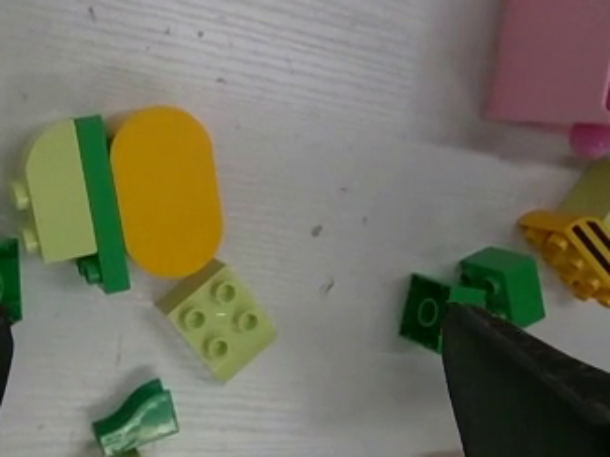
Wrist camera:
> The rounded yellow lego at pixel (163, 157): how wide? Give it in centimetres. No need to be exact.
The rounded yellow lego at pixel (163, 157): about 4 centimetres.
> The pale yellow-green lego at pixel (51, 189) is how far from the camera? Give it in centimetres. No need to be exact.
It's roughly 25 centimetres from the lens.
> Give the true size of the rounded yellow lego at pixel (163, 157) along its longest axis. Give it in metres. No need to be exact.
It's 0.06 metres long.
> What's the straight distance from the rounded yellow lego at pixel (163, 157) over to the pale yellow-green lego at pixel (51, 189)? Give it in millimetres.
That's roughly 41 millimetres.
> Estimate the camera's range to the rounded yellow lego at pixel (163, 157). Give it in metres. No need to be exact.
I'd estimate 0.26 metres.
